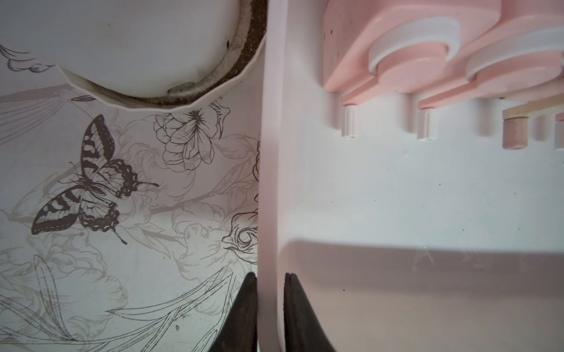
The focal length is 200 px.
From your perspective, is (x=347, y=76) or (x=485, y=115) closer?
(x=347, y=76)

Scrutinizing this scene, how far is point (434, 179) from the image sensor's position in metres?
0.142

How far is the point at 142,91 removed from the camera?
128 millimetres

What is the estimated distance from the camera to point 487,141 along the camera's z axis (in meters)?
0.142

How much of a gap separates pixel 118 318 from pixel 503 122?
307 millimetres

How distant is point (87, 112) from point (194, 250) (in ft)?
0.398

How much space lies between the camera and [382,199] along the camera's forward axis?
0.142m

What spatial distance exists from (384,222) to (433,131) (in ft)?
0.220

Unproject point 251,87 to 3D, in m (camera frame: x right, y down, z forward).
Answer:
(-0.016, -0.059, 0.148)

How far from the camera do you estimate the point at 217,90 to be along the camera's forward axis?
129 mm

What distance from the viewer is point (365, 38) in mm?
89

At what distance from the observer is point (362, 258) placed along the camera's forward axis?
0.142m

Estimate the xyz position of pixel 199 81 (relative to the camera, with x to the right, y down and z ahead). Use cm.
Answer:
(-5.2, -6.2, 14.2)

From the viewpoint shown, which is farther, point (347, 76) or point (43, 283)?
point (43, 283)

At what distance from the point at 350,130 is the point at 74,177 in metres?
0.197

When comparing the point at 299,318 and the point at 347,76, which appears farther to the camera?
the point at 347,76

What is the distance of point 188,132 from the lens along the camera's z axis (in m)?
0.146

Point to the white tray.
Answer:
(270, 182)
